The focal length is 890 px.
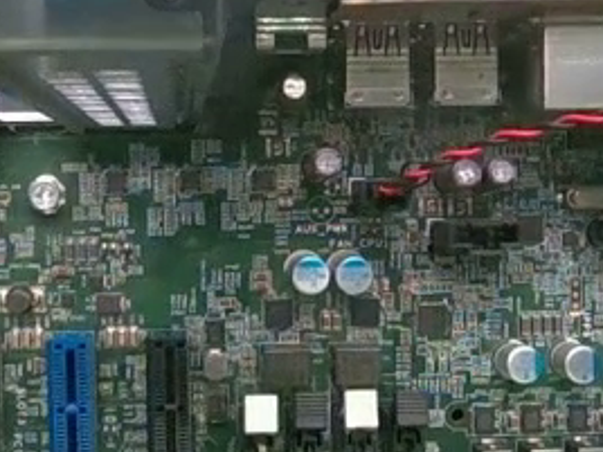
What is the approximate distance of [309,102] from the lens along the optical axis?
0.633ft

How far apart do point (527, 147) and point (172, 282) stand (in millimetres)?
83

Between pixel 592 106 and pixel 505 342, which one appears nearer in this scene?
pixel 592 106

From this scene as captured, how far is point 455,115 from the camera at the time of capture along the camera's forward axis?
19.8 cm

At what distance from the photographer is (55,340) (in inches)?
7.06

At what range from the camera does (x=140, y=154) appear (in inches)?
7.48

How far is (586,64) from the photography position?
0.17 m

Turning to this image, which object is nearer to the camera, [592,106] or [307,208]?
[592,106]

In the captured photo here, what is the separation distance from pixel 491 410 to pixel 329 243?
0.168 feet

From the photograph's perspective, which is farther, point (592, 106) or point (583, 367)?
point (583, 367)

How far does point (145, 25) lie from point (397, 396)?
11.8 cm

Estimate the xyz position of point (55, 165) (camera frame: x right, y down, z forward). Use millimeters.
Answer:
(-53, -13, 188)

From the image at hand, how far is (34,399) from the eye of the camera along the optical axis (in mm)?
189

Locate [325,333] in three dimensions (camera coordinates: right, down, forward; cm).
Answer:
(0.5, 2.4, 19.7)

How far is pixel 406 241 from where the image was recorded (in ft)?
0.65

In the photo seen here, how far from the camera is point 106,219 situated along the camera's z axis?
18.9 cm

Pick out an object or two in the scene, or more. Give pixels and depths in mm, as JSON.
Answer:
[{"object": "motherboard", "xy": [46, 237], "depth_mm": 188}]

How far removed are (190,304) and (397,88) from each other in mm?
63
